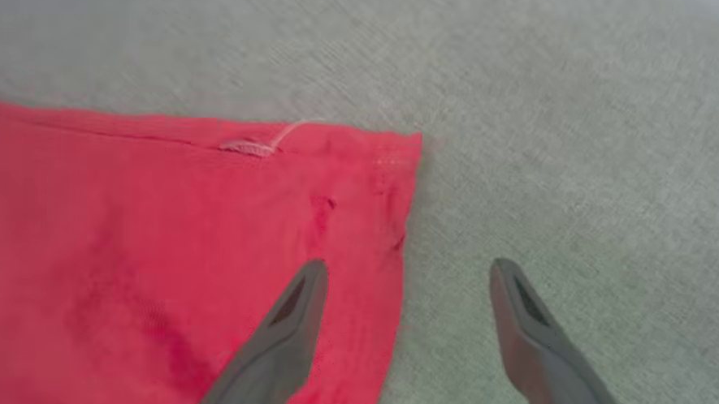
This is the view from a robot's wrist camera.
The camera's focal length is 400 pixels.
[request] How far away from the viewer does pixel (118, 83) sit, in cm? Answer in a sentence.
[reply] From the lens, pixel (118, 83) is about 19.0 centimeters away.
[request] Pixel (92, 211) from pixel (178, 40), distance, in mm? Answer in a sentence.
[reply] The distance from pixel (92, 211) to pixel (178, 40) is 85 millimeters.
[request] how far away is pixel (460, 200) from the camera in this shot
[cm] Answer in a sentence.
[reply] From where the picture was taken, pixel (460, 200) is about 16.6 centimeters away.
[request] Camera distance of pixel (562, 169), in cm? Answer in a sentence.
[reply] The camera sees pixel (562, 169) at a depth of 16.5 centimeters.
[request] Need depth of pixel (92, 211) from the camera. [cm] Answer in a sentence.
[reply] Pixel (92, 211) sits 17.8 centimeters from the camera.
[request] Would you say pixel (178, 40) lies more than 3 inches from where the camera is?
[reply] Yes
